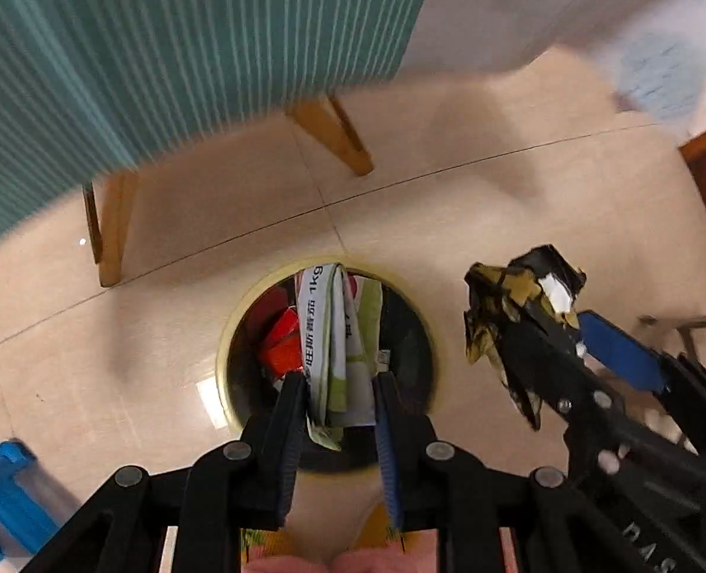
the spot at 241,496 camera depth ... 6.9 centimeters
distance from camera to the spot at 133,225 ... 56.9 centimeters
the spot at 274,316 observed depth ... 48.9 centimeters
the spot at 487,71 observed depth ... 15.3 centimeters
